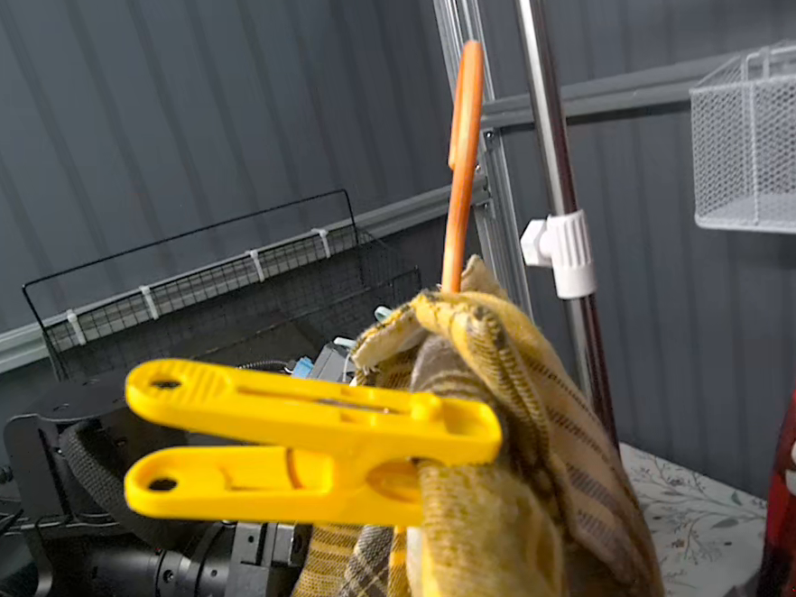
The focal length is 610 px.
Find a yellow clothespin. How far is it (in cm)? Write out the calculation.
Position in the image: (329, 471)
Edges: (310, 522), (315, 381)
Span in the image = √((315 - 310)² + (522 - 381)²) = 141 px
Physical span ≈ 1.9 cm
Depth = focal length · physical span / span in the image = 610 · 1.9 / 141 = 8.2 cm
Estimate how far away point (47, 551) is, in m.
0.285
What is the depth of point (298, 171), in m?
0.771
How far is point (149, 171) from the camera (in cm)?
68.0
